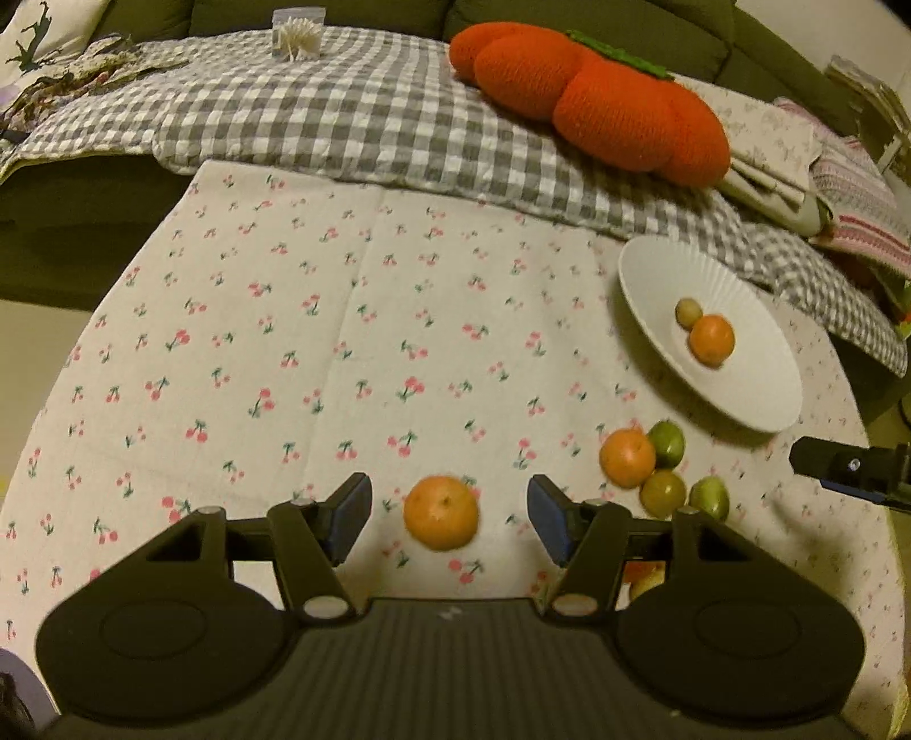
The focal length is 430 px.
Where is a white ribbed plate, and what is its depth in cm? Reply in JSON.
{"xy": [740, 392], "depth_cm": 29.9}
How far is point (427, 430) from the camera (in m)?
0.236
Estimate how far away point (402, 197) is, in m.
0.353
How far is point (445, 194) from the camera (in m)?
0.362
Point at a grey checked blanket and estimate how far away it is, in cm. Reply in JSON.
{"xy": [341, 114], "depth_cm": 32.9}
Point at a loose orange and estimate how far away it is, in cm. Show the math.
Pixel: (441, 512)
Edge pixels: (402, 513), (479, 513)
Span in pixels = 479 - 402 = 77 px
Actual span ~ 3.6 cm
Depth = focal length * actual span / span in pixels = 430 * 3.6 / 77 = 20.1 cm
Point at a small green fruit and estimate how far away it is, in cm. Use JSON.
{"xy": [688, 312], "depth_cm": 32.6}
